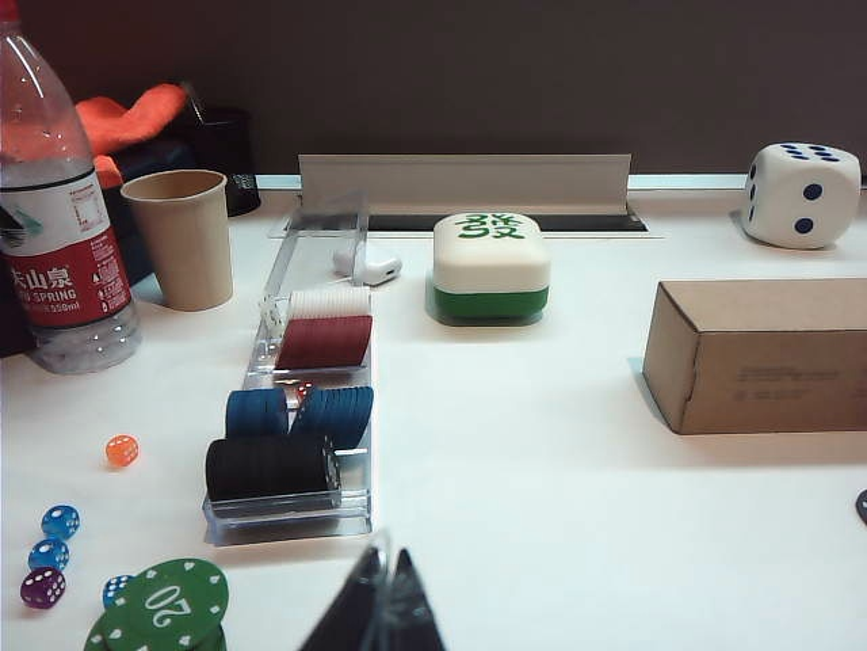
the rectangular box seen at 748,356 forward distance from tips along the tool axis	22 cm
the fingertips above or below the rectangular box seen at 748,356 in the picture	below
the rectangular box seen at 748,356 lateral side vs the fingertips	right
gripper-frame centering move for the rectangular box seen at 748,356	17 cm to the right, 9 cm down
